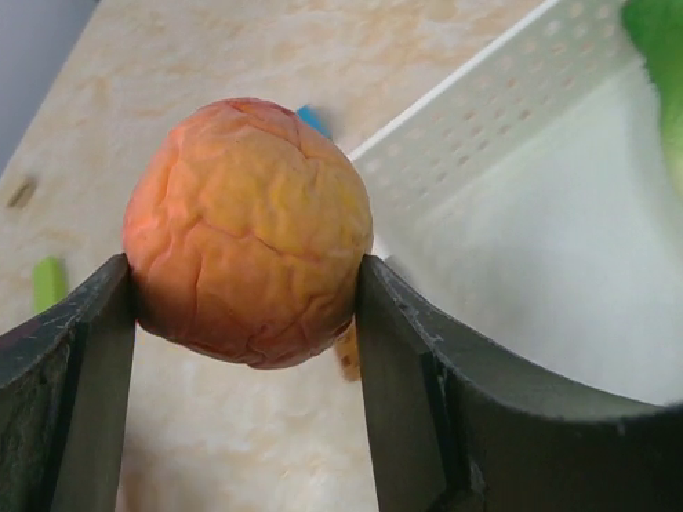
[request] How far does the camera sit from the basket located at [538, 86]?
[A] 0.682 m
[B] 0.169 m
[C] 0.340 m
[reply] [C]
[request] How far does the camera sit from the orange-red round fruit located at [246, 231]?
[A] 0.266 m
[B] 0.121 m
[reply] [B]
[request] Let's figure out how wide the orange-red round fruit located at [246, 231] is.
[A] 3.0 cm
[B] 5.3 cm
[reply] [B]
